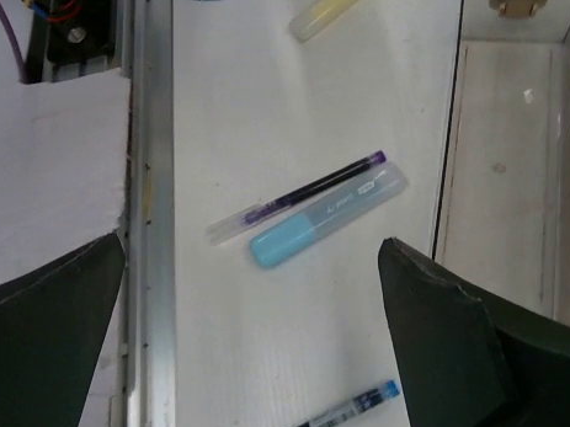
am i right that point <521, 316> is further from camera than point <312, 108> no
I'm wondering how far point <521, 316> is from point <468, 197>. approx. 10.3 inches
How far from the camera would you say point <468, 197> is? approx. 13.1 inches
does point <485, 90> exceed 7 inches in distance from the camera yes
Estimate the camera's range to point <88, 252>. approx. 4.9 inches
